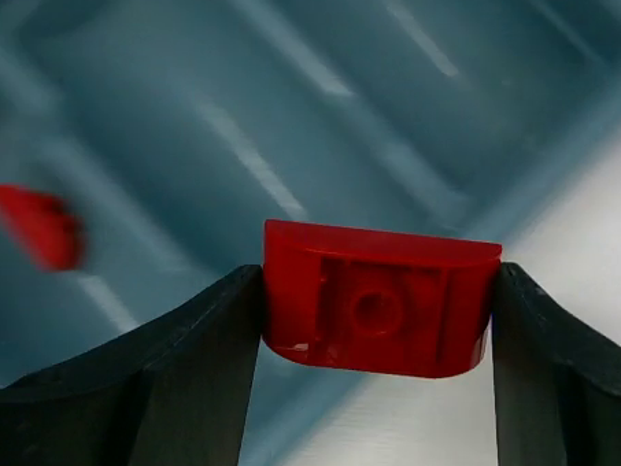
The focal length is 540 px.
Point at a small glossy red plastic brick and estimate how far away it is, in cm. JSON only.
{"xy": [376, 298], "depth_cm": 12.6}
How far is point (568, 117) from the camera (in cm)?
29.5
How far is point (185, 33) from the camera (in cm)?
33.5
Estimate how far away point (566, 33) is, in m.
0.286
